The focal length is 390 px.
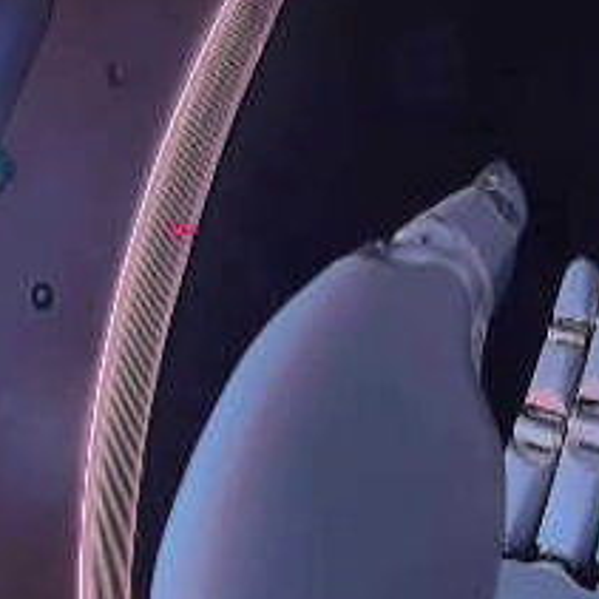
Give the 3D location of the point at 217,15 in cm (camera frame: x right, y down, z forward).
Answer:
(-48.0, -108.2, 176.5)

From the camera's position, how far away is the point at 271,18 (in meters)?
1.823

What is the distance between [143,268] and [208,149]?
1.514 feet

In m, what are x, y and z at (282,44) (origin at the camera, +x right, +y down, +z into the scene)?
(-0.132, -0.890, 1.623)

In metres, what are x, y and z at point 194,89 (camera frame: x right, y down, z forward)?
(-0.507, -0.725, 1.669)

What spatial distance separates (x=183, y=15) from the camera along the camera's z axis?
162.1 cm

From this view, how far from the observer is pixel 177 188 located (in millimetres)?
1550

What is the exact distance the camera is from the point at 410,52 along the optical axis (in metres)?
1.013

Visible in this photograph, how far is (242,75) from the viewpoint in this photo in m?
1.712

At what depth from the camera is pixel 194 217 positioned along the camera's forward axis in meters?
1.529

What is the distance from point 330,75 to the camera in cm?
125.1

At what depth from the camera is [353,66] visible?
3.863 feet

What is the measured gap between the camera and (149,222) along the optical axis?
1.506 m
